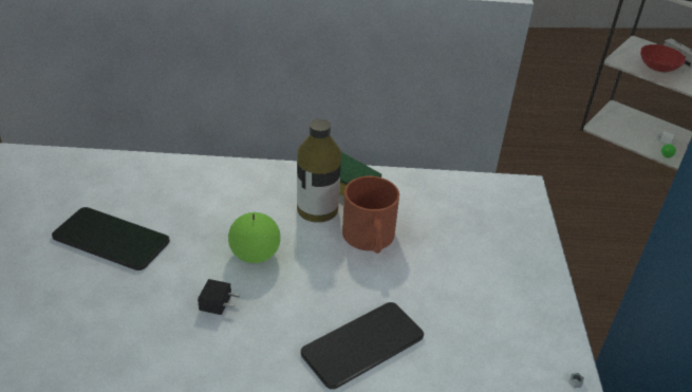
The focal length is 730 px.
Input: Could you tell me how far apart the charger at [216, 297] and the bottle at [318, 174] really are?
Output: roughly 0.230 metres
Input: Distance between the spot at [82, 336] and the phone at [111, 238] please
Output: Roughly 0.172 metres in a straight line.
Input: For this image, is the phone at [111, 238] less than 0.58 metres away from the camera? Answer yes or no.
Output: no
Input: camera to the charger at [216, 297] distance pls
Output: The depth is 0.944 metres.
Input: What is the Euclidean distance between the spot at [380, 310] and the spot at [463, 272]?
Output: roughly 0.149 metres
Input: How far away from the viewer does the bottle at [318, 174] sit?
Output: 1.047 metres or so.
Input: What's the distance from my viewpoint to the spot at [380, 310]?
Output: Its depth is about 0.962 metres.
